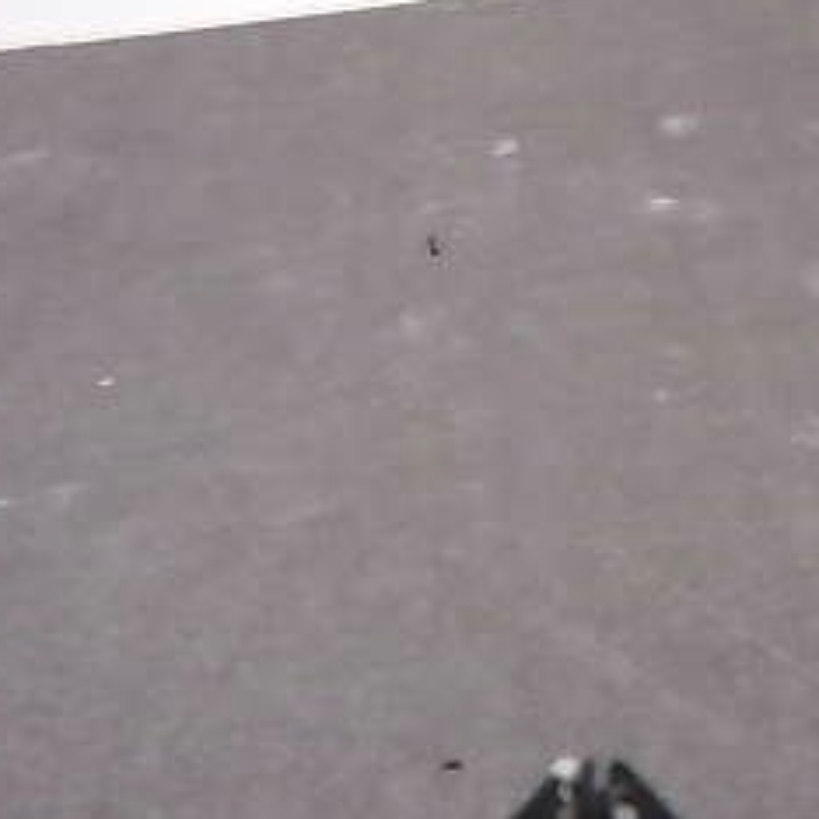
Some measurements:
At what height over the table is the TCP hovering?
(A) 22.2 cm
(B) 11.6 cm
B
